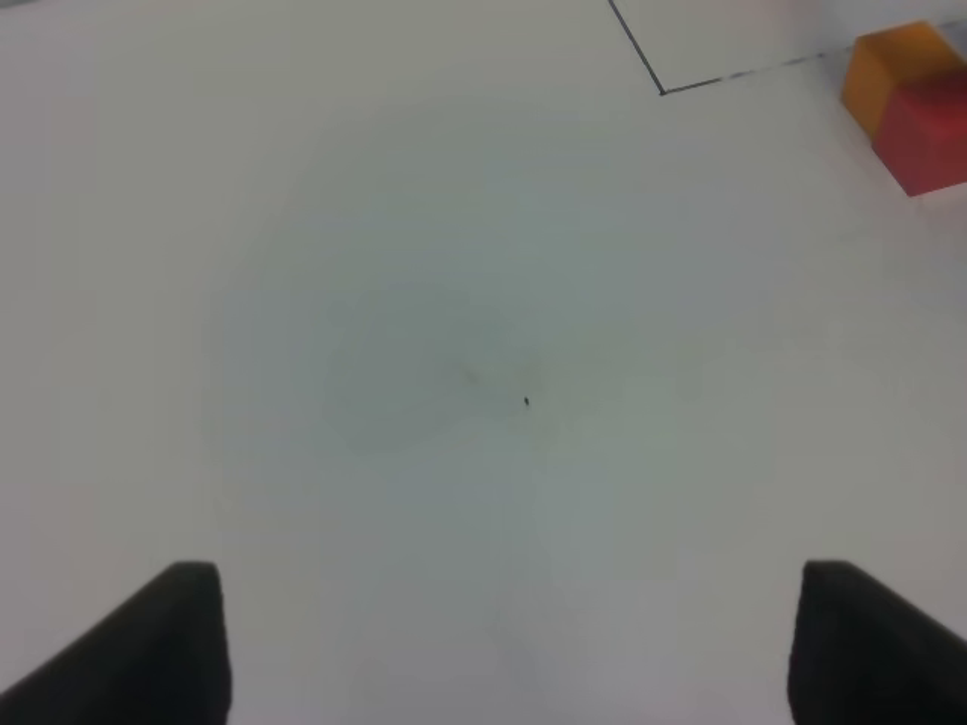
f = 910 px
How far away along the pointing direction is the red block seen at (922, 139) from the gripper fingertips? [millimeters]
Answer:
363
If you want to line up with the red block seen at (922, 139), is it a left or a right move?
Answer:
right
